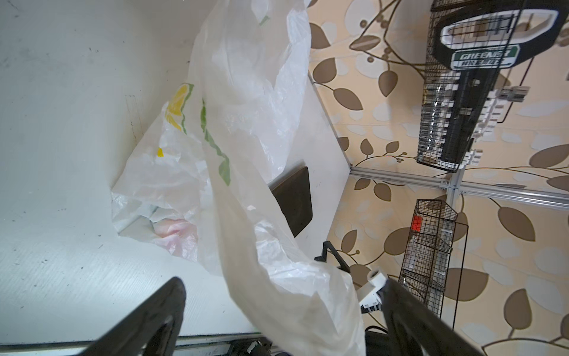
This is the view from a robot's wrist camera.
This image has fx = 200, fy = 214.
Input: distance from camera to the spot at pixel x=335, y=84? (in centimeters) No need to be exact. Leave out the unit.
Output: 64
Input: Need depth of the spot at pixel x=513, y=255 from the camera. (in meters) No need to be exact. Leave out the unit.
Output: 0.61
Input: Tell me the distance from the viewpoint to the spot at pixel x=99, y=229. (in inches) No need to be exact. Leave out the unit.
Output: 11
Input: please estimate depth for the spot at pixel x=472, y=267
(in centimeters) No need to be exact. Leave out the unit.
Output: 65
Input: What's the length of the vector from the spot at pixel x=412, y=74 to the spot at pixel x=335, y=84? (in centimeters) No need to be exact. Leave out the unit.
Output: 22
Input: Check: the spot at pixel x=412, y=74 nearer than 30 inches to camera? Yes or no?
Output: yes
